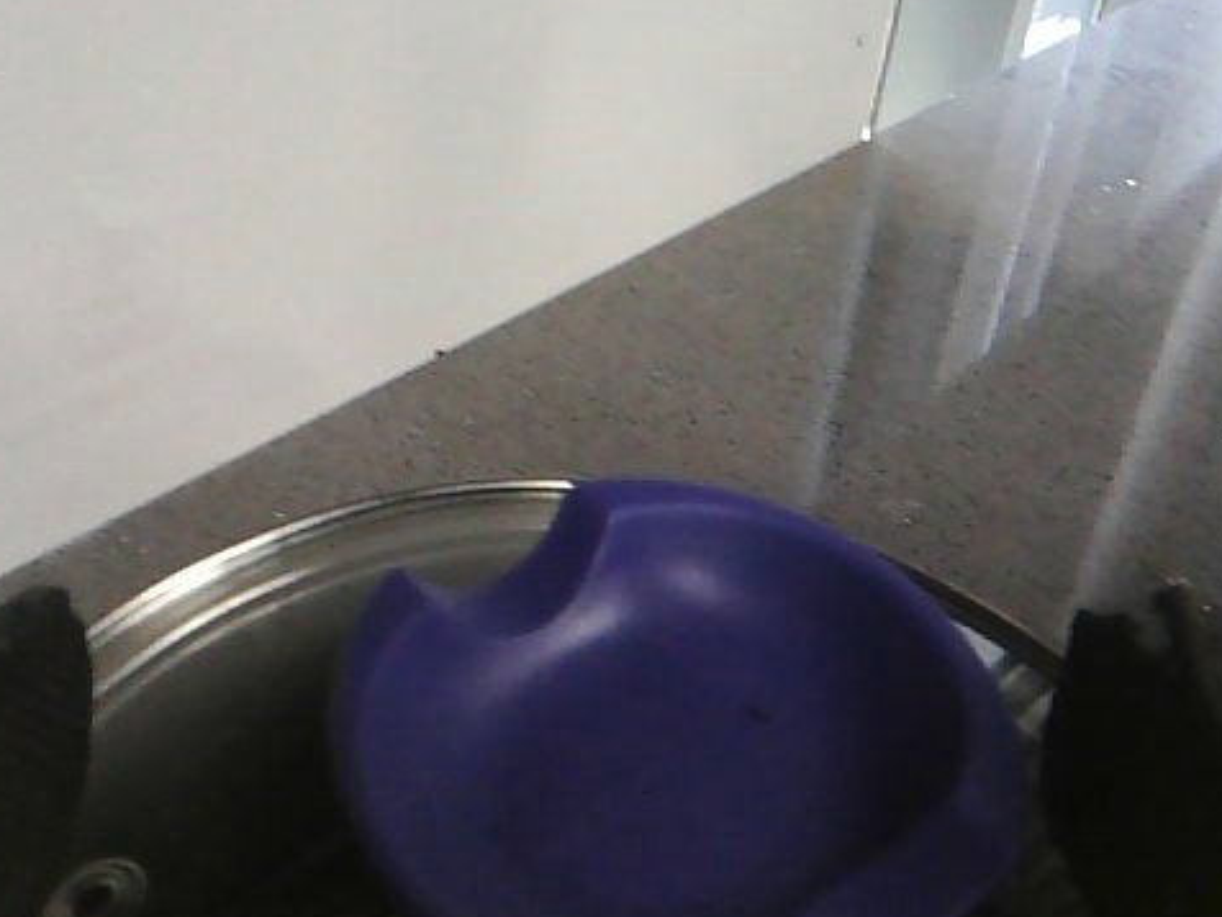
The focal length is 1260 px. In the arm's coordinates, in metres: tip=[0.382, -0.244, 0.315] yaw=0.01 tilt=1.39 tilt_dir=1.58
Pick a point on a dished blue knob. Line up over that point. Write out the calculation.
Dished blue knob: pixel (735, 692)
Where the gripper would land: (576, 705)
Error right in the picture ≈ 0.015 m
Error up in the picture ≈ 0.002 m
Picture right, in the arm's axes = (cos(yaw), sin(yaw)) = (cos(0.01), sin(0.01)) = (1.000, 0.010)
Picture up, in the arm's axes = (-sin(yaw), cos(yaw)) = (-0.010, 1.000)
Move = error right · picture right + error up · picture up = 0.015 · (1.000, 0.010) + 0.002 · (-0.010, 1.000) = (0.015, 0.002) m
New position = tip + move = (0.382, -0.244) + (0.015, 0.002) = (0.397, -0.242) m
Distance to move = √(0.015² + 0.002²) = 0.015 m
Already lined up (within 0.02 m)? 0.015 < 0.02, so yes
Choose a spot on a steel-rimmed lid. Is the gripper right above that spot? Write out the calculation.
Steel-rimmed lid: pixel (250, 615)
Where the gripper would land: (576, 705)
Error right in the picture ≈ -0.045 m
Error up in the picture ≈ 0.057 m
Picture right, in the arm's axes = (cos(yaw), sin(yaw)) = (cos(0.01), sin(0.01)) = (1.000, 0.010)
Picture up, in the arm's axes = (-sin(yaw), cos(yaw)) = (-0.010, 1.000)
Move = error right · picture right + error up · picture up = -0.045 · (1.000, 0.010) + 0.057 · (-0.010, 1.000) = (-0.046, 0.057) m
New position = tip + move = (0.382, -0.244) + (-0.046, 0.057) = (0.336, -0.187) m
Distance to move = √((-0.046)² + 0.057²) = 0.073 m
Lined up (within 0.02 m)? 0.073 ≥ 0.02, so no
